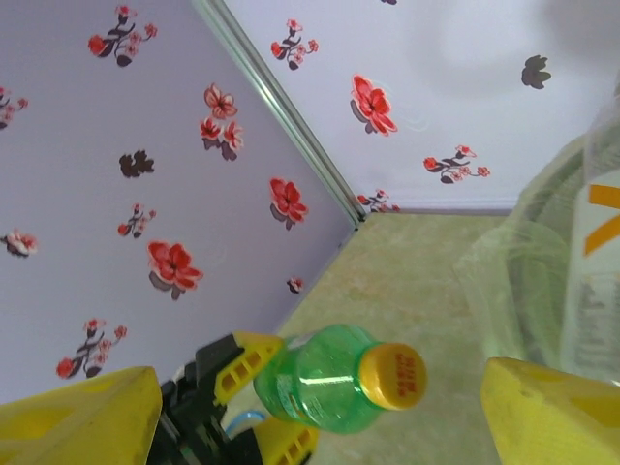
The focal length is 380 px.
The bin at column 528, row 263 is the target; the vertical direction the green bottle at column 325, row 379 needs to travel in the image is up.
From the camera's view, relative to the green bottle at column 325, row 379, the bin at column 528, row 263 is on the right.
